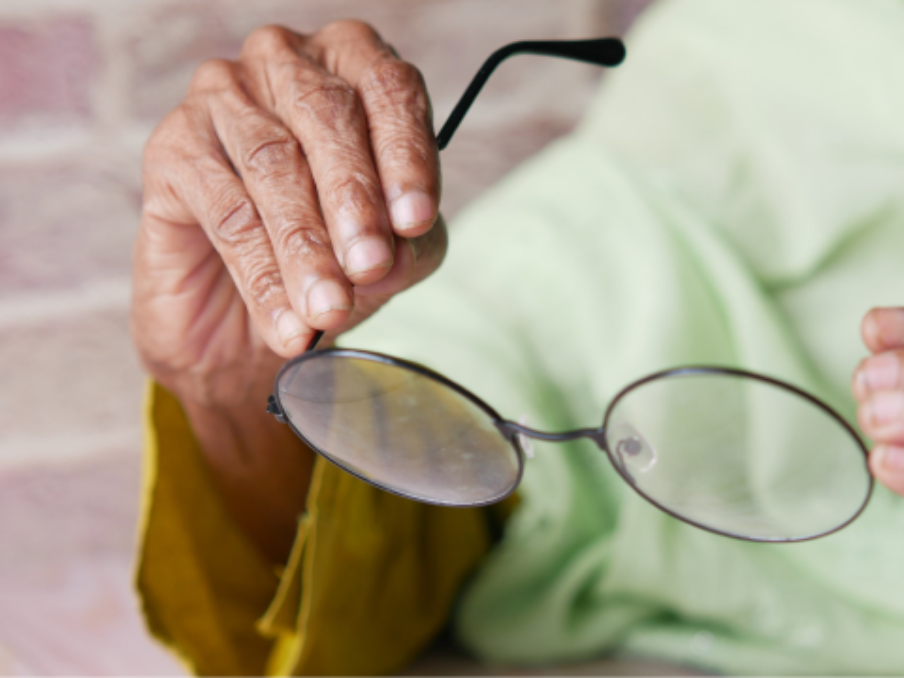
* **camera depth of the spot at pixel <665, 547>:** 292 mm.
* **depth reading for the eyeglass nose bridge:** 230 mm.
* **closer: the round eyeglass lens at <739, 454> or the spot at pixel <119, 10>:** The round eyeglass lens at <739, 454>.
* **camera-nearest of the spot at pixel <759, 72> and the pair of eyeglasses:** The pair of eyeglasses.
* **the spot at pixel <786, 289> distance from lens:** 305 mm.
